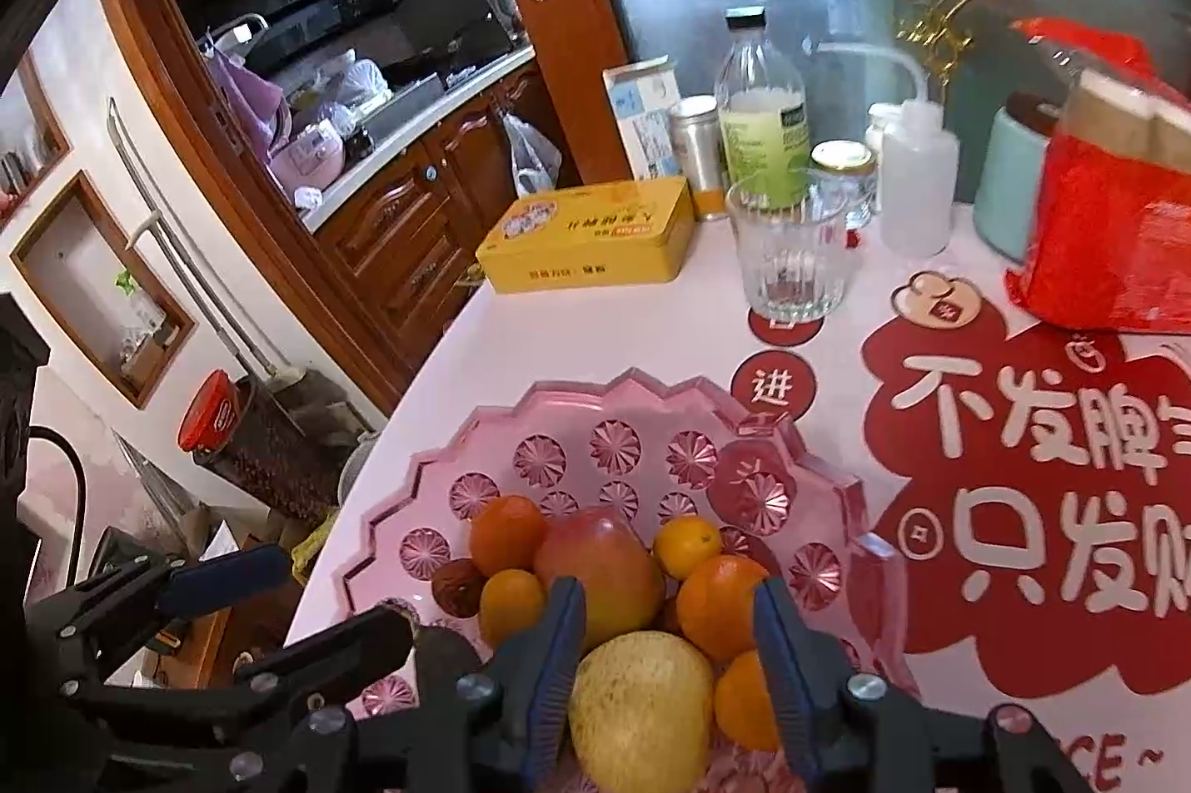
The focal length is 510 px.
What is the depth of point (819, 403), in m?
0.308
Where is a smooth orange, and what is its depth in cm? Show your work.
Position in the image: (715, 603)
Opposite edges: (708, 655), (728, 555)
Span in the image = sqrt((728 - 708)^2 + (655 - 555)^2) = 102 px
Physical span ≈ 4.2 cm
Depth = focal length * physical span / span in the image = 510 * 4.2 / 102 = 21.0 cm
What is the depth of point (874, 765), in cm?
5.9
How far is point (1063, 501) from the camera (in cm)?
23.4
